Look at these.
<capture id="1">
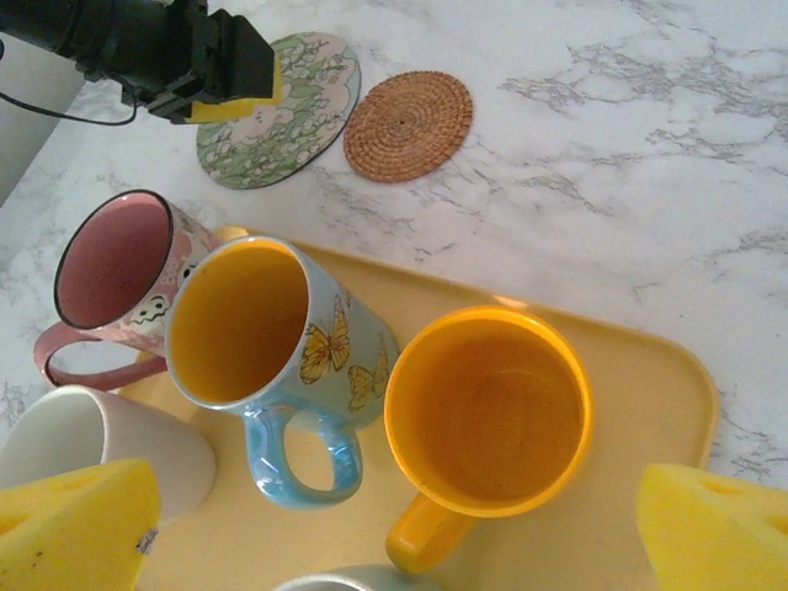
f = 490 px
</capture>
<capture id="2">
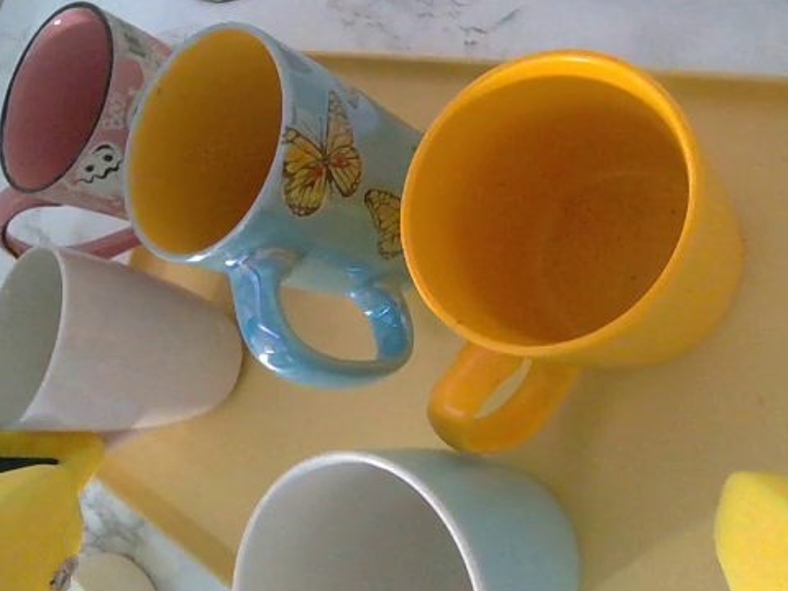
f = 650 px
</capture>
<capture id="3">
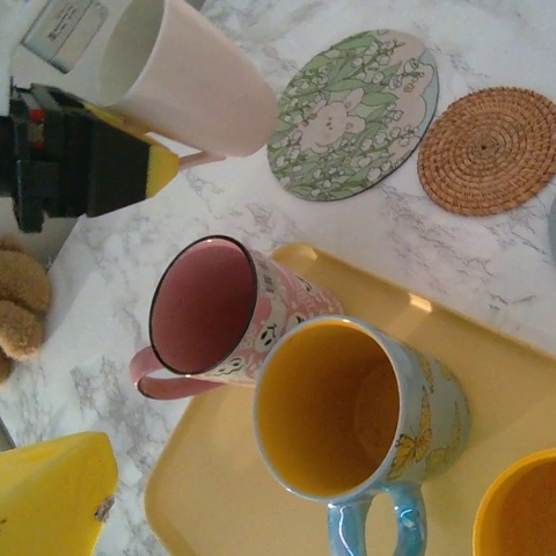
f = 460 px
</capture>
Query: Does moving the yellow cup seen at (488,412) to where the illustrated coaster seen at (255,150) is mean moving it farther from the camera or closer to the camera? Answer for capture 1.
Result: Farther.
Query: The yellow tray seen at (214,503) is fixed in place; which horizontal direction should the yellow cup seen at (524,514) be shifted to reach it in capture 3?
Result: Left.
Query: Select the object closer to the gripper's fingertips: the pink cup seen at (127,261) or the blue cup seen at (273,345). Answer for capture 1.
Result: The blue cup.
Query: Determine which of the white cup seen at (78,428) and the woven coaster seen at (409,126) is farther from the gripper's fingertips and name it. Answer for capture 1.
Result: The woven coaster.
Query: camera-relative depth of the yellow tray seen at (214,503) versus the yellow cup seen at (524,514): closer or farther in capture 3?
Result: Farther.
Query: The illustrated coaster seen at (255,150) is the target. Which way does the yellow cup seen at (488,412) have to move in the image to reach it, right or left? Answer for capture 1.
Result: Left.
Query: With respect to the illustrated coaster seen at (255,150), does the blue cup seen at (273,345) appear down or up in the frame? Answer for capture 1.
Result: Down.
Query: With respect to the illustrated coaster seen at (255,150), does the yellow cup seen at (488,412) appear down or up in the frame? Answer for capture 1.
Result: Down.
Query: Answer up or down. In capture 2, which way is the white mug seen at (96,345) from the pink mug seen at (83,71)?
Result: Down.
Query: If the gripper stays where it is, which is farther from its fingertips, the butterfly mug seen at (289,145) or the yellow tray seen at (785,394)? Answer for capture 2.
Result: The yellow tray.
